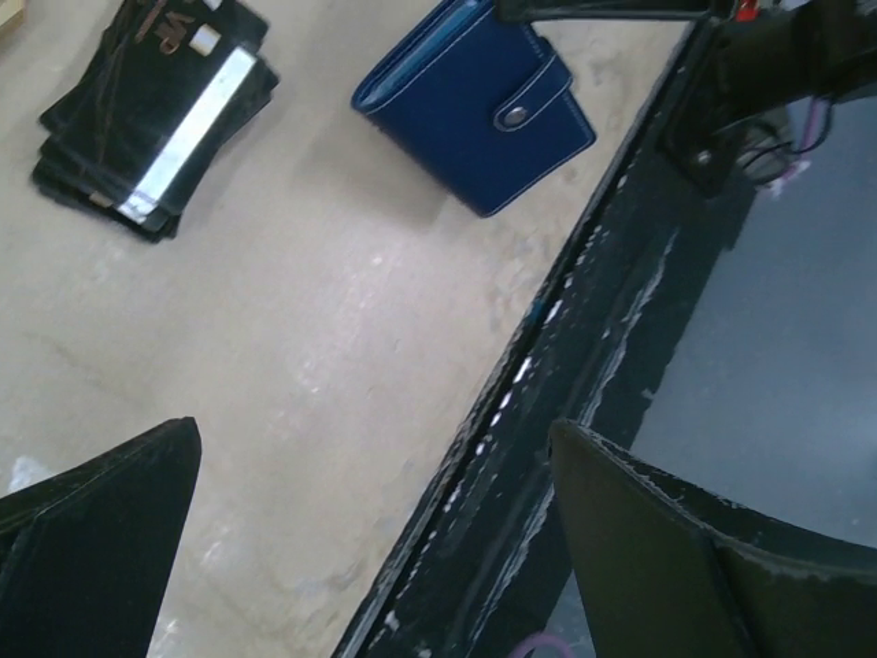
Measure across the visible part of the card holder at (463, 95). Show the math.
Physical size ≈ 7.7 cm
Edges: (427, 170), (541, 38)
Size in pixels = √((541 − 427)² + (170 − 38)²) = 174 px
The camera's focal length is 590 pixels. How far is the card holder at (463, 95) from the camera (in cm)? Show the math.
Distance = focal length × physical size / size in pixels = 590 × 7.7 / 174 = 26.1 cm
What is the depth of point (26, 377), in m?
0.253
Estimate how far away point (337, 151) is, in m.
0.320
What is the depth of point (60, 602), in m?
0.087
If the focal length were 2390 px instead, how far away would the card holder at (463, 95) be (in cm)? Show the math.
Distance = focal length × physical size / size in pixels = 2390 × 7.7 / 174 = 105.8 cm
